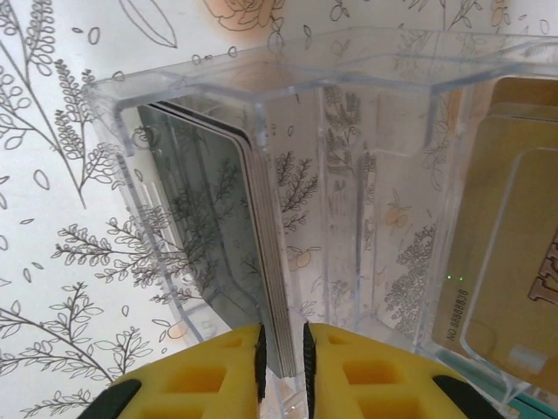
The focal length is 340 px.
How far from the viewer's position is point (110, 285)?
0.127 meters

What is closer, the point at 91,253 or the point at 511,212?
the point at 511,212

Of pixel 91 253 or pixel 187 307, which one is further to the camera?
pixel 187 307

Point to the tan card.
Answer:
(514, 245)

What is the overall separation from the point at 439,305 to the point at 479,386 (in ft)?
0.120

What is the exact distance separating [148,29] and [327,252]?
0.422 feet

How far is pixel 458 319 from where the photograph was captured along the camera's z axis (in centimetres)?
11.1

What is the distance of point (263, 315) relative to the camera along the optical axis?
0.329 ft

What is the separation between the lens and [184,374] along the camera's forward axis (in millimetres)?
68

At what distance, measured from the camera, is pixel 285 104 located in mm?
130

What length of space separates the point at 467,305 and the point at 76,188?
0.129m

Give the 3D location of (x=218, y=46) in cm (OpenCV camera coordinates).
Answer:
(-2.0, -5.2, 10.9)

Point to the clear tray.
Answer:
[349,78]

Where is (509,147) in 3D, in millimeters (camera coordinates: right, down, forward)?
(52, -14, 77)

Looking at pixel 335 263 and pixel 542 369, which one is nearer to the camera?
pixel 542 369

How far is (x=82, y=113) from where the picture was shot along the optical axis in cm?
9.9

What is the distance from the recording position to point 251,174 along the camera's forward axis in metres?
0.072

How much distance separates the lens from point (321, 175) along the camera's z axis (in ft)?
0.509

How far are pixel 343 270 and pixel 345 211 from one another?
3.9 cm
